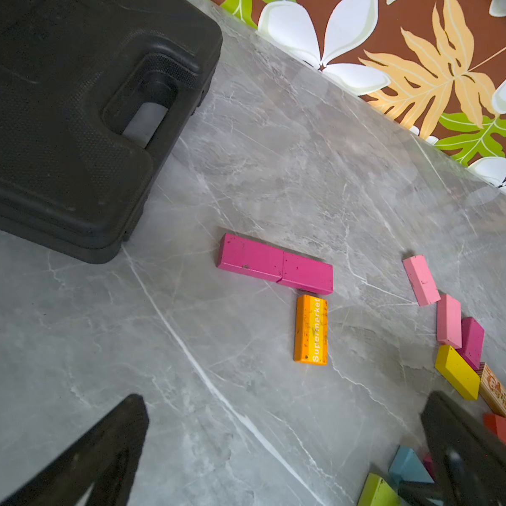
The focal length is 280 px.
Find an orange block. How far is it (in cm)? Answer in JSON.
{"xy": [311, 329], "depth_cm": 26.6}
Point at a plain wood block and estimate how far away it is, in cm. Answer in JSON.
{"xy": [496, 391], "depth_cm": 36.6}
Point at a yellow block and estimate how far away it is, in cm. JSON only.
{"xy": [456, 372], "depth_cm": 34.2}
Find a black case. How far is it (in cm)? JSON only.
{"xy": [12, 109], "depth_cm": 16.1}
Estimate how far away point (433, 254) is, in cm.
42.5
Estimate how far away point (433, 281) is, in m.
0.377
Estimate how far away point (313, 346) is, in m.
0.261
